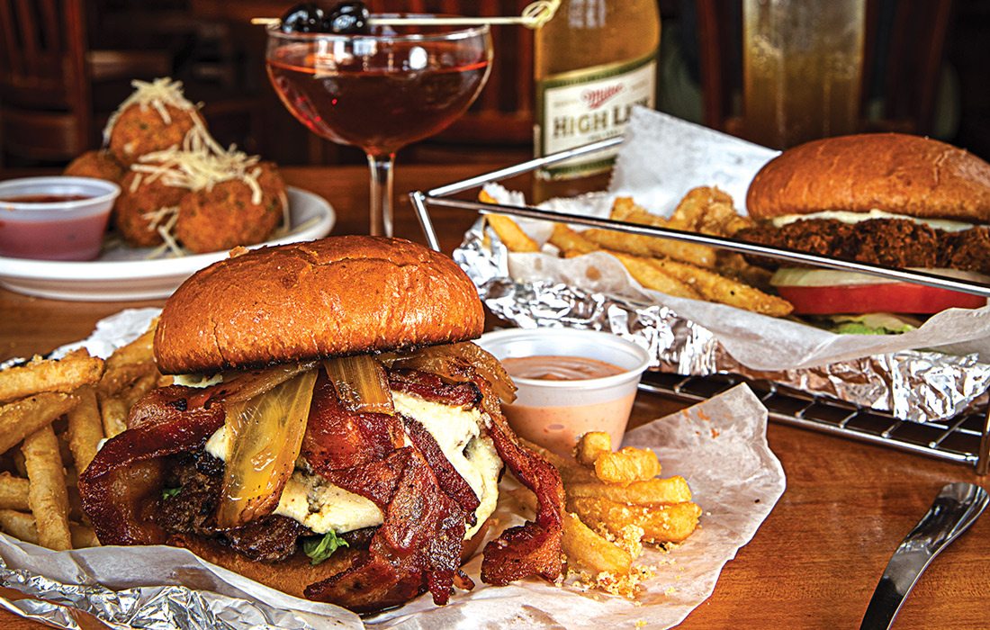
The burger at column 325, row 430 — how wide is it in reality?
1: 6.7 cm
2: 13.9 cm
2
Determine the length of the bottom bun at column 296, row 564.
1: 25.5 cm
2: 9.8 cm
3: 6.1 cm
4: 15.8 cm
2
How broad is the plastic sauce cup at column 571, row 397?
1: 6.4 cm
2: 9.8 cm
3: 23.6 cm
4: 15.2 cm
1
